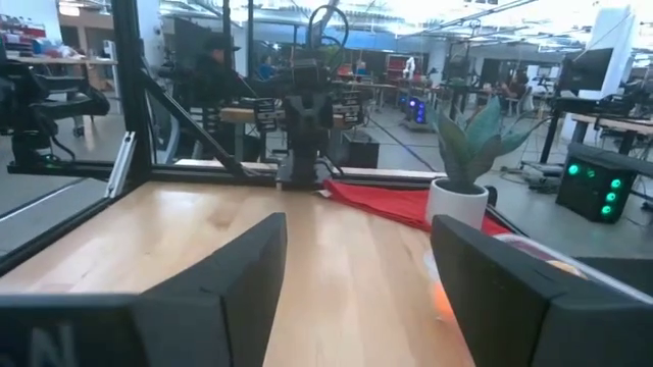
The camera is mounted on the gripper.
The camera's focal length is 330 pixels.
Prompt: Is the spot at pixel 132,199 less than 30 cm away from where the picture was taken?
Response: no

Prompt: Tell me how far into the scene the spot at pixel 83,338 sits, measured from the camera. I need it in cm. Number only.
Response: 3.6

Prompt: What depth would a depth sensor at the camera report for the spot at pixel 57,86, in cm? Number only.
Response: 73.8

